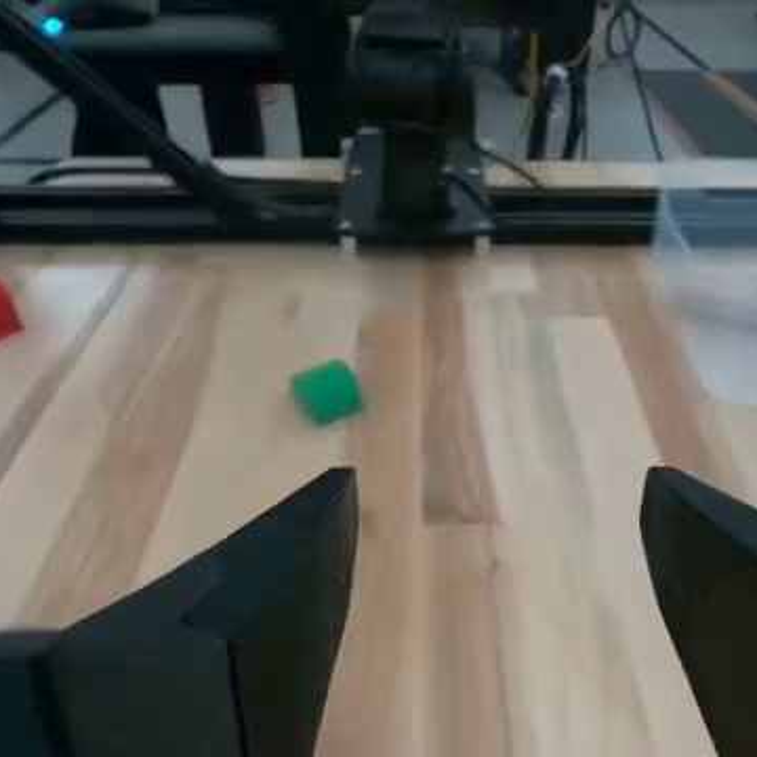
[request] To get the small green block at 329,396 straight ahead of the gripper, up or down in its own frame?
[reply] down
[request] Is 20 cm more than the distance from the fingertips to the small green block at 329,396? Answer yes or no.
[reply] no
